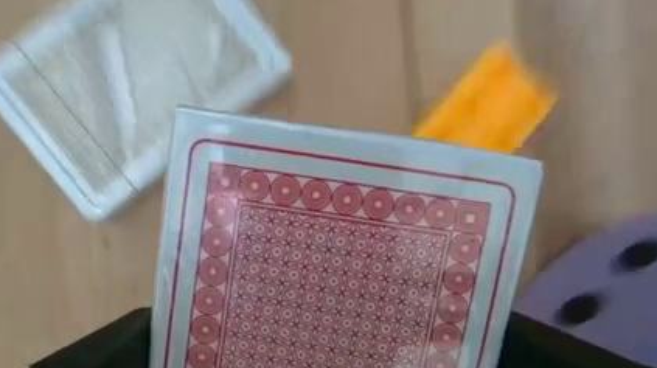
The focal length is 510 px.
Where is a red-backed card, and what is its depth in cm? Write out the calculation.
Pixel: (340, 322)
Opposite edges: (154, 307), (499, 353)
Apparent span = √((499 − 154)² + (353 − 307)²) = 348 px
Actual span ≈ 6.4 cm
Distance from the camera = focal length × actual span / apparent span = 510 × 6.4 / 348 = 9.4 cm
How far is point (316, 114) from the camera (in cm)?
19.5
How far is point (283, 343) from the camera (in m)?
0.092
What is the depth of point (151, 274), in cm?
19.4
